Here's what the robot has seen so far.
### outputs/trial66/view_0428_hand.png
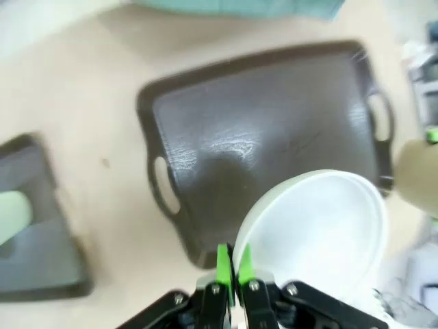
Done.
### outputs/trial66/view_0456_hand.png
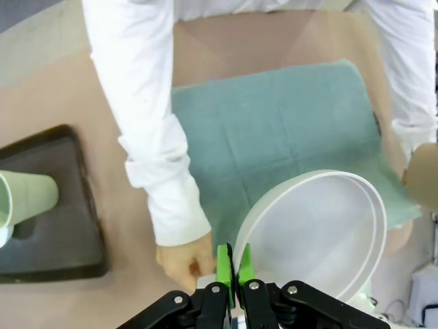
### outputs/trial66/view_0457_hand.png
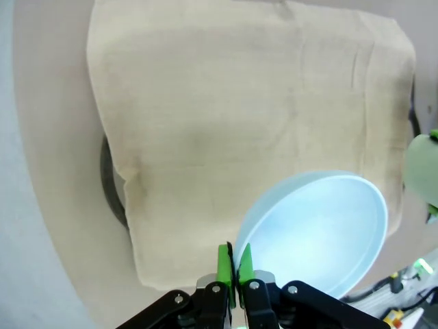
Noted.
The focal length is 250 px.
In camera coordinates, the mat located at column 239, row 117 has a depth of 0.262 m.
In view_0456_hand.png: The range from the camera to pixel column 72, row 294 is 0.393 m.
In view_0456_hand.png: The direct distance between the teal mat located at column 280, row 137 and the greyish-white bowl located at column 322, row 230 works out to 0.325 m.
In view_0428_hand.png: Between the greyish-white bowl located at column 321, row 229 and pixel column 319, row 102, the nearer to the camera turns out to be the greyish-white bowl located at column 321, row 229.
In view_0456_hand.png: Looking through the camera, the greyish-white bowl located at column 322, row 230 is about 0.158 m away.
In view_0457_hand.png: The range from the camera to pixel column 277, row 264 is 0.158 m.
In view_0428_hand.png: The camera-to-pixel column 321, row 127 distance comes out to 0.373 m.
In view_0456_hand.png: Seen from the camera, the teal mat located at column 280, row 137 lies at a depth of 0.461 m.
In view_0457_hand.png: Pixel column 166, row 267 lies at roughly 0.293 m from the camera.
